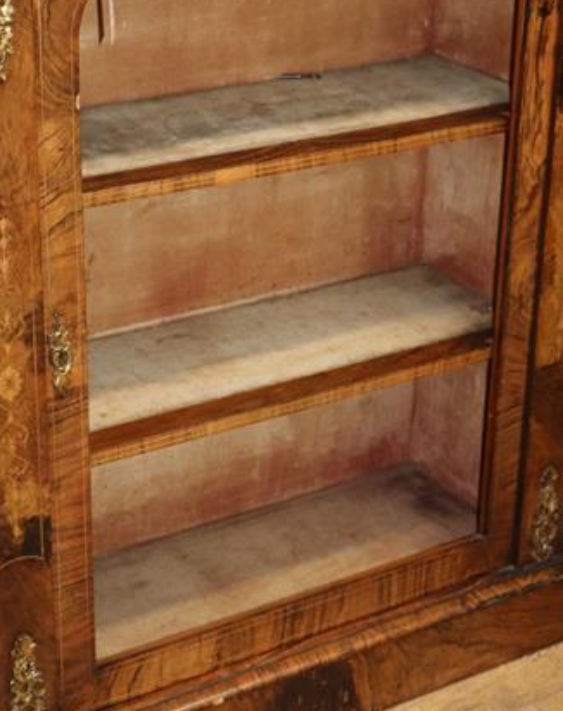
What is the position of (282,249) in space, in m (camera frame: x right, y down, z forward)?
(0.00, -0.15, 2.26)

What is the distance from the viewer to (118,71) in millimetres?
2010

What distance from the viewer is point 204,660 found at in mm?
2082

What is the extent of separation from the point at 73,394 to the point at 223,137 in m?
0.36

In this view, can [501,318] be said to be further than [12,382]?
Yes

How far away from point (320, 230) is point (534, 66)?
0.42 metres

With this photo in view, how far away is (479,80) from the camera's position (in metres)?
2.15

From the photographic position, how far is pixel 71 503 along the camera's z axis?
6.17 ft

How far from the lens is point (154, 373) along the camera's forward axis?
6.64ft

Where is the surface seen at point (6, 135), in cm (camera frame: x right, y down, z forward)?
(-29, -23, 165)

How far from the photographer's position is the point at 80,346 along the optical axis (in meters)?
1.81

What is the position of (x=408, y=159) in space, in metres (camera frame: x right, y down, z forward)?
(0.18, -0.28, 2.31)

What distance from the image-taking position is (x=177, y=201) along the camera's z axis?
6.98 feet

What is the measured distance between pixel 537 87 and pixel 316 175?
363mm

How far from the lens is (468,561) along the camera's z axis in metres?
2.28

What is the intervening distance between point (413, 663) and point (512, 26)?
2.91 feet

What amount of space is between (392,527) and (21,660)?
633 mm

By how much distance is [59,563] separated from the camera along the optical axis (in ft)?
6.23

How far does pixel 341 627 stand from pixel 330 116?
697 mm
